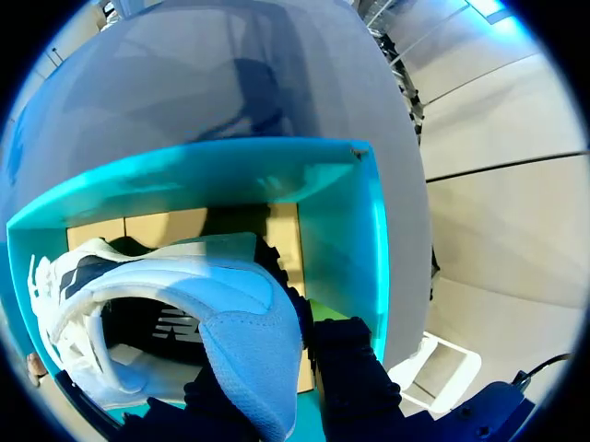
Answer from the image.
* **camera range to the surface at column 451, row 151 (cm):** 81
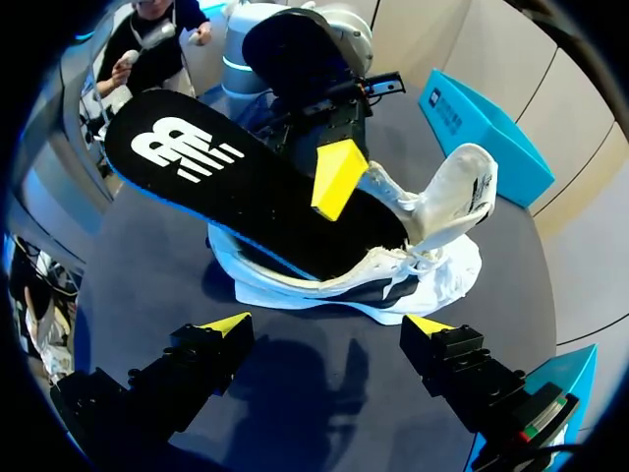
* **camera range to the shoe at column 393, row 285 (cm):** 16
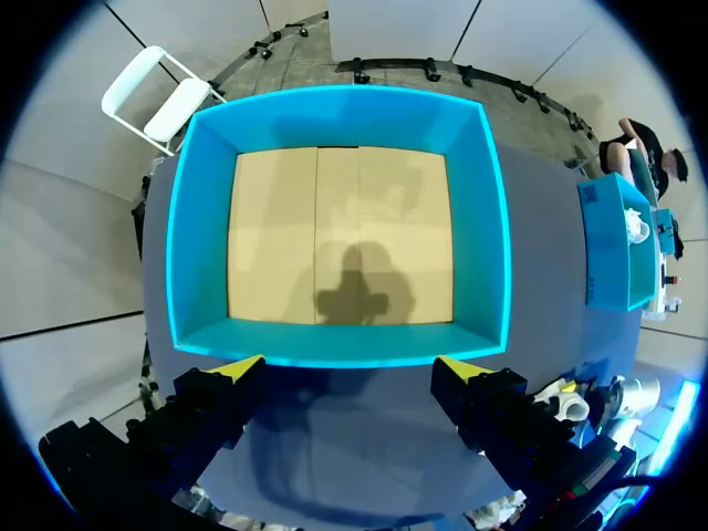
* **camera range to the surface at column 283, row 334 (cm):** 28
